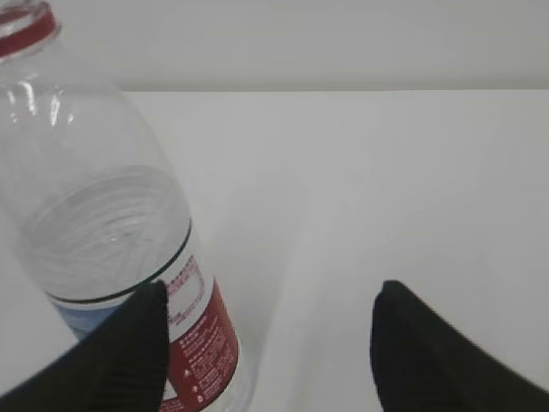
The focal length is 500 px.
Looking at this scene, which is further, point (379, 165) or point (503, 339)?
point (379, 165)

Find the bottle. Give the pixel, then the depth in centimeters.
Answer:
(105,234), 16.5 centimeters

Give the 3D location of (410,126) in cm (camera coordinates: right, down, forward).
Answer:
(11.7, -6.9, 42.7)

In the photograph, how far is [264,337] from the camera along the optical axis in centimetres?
29.5

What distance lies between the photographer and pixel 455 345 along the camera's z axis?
0.087m

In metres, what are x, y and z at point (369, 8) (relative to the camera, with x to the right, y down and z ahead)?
(0.082, -0.171, 0.430)

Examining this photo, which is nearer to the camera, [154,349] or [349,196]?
[154,349]

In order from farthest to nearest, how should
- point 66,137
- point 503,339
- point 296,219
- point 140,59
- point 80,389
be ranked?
point 140,59
point 296,219
point 503,339
point 66,137
point 80,389

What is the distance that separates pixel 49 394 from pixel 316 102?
0.429m

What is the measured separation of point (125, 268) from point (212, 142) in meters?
0.299

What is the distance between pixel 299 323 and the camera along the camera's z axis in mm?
298

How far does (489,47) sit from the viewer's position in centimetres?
43.1

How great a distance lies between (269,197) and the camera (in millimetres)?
387

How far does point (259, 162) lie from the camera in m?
0.422

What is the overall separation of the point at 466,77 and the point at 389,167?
0.139 meters

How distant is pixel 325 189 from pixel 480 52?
193 millimetres

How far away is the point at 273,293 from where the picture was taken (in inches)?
12.52

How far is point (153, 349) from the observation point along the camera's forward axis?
0.342 feet
